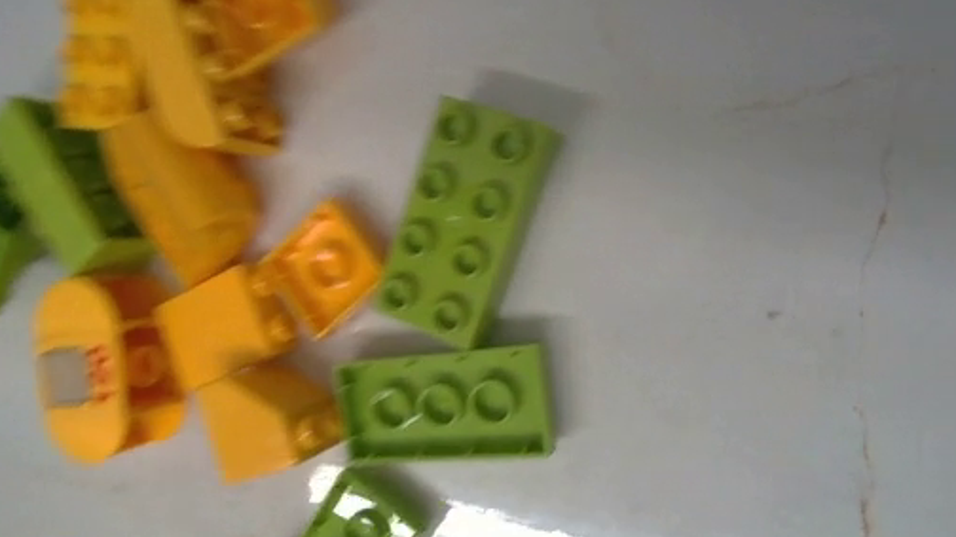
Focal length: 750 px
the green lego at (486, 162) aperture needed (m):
0.033
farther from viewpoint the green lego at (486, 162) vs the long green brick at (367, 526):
long green brick
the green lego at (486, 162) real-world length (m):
0.063
